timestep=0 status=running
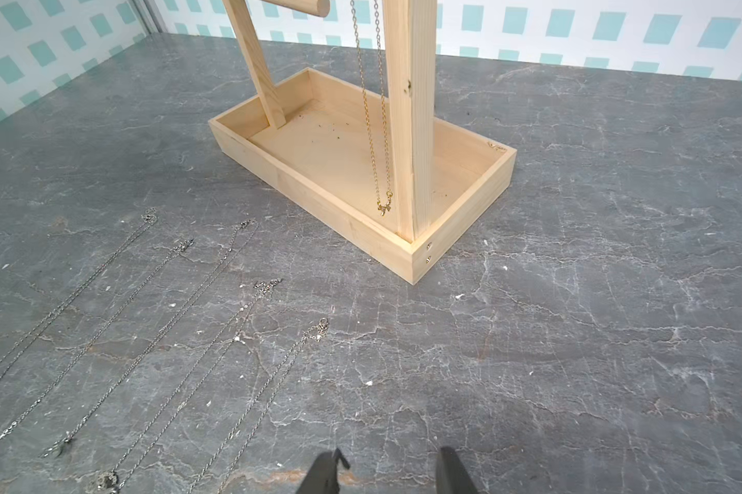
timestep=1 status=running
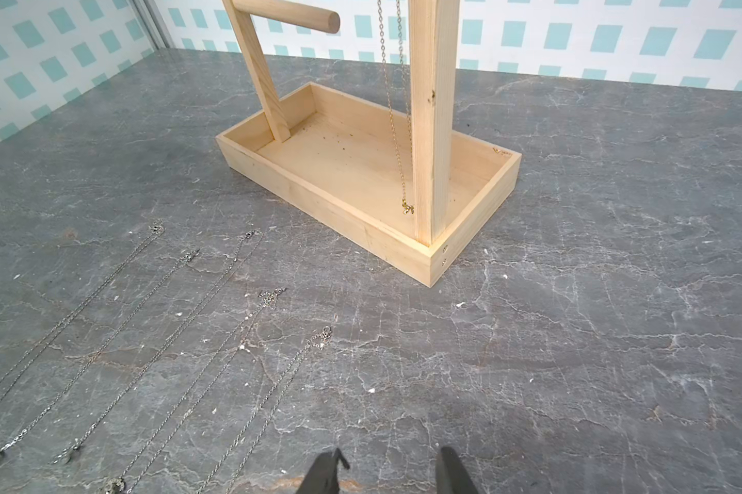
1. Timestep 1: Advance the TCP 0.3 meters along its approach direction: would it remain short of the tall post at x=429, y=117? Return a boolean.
false
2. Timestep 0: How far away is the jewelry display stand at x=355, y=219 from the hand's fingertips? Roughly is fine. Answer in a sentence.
Measured at the fingertips, my distance to the jewelry display stand at x=355, y=219 is 0.23 meters.
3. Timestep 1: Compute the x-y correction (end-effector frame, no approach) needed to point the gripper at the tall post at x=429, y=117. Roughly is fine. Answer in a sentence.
The gripper is lined up with the tall post at x=429, y=117 once it moves 0.02 meters to the right and 0.08 meters up.
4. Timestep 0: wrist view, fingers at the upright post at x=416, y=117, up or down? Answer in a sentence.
Aiming the end effector at the upright post at x=416, y=117 requires, in the camera image, a move up.
